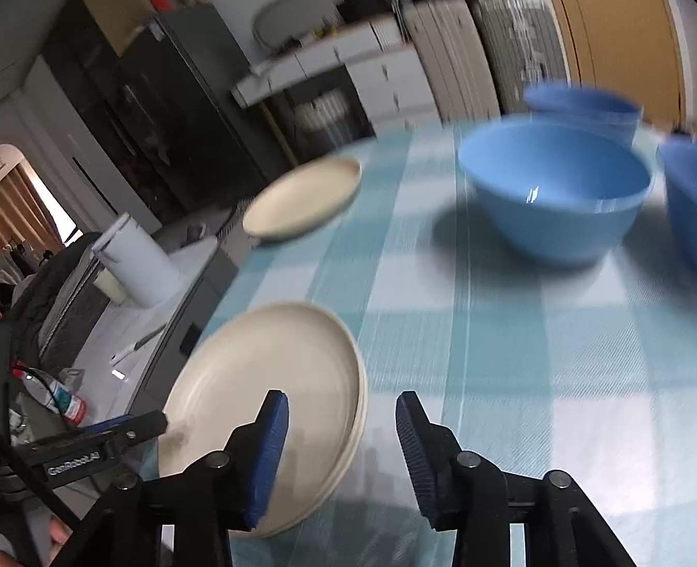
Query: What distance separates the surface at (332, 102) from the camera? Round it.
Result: Roughly 146cm.
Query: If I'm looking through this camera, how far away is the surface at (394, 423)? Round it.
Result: Roughly 19cm.
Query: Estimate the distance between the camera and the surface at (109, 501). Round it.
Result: Roughly 5cm.
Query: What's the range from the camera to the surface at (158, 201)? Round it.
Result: Roughly 230cm.
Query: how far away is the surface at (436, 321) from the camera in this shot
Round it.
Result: Roughly 24cm.
